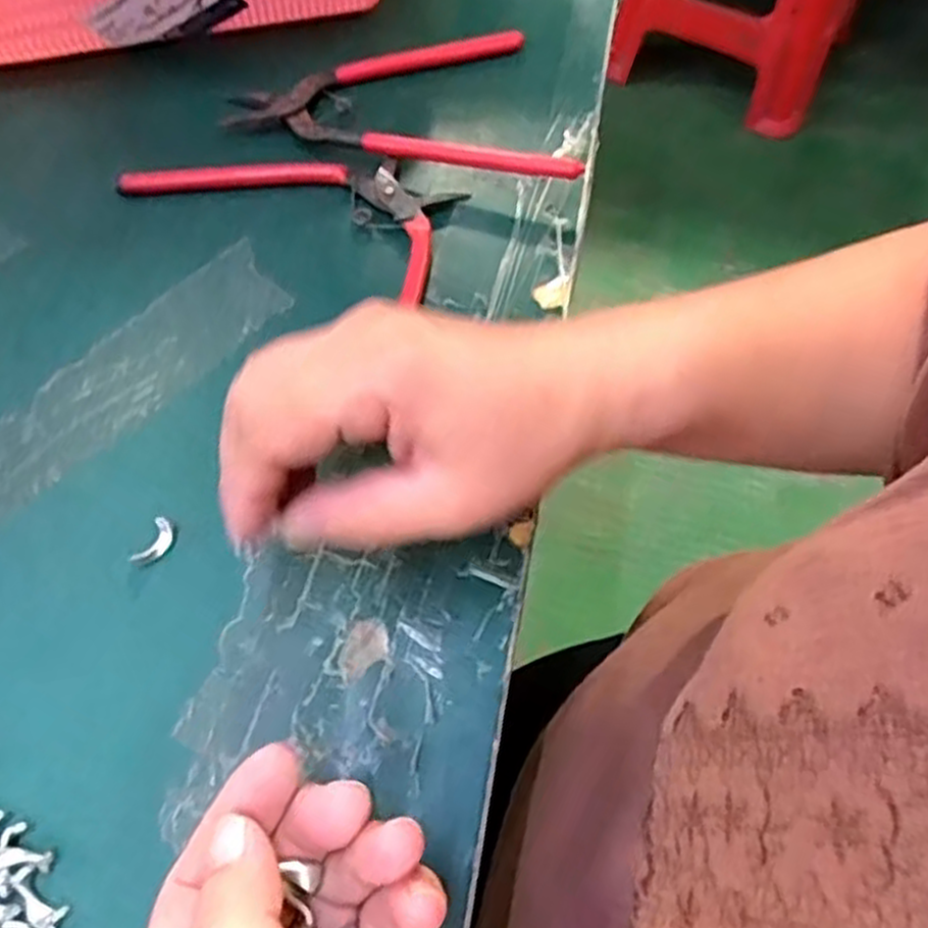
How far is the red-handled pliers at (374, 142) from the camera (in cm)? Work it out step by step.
Opposite edges: (225, 119), (585, 167)
Physical size across the line of sight ≈ 17.2 cm
Size in pixels = √((585 - 225)² + (167 - 119)²) = 363 px
Focal length ≈ 810 px
Depth = focal length × physical size / size in pixels = 810 × 17.2 / 363 = 38.4 cm
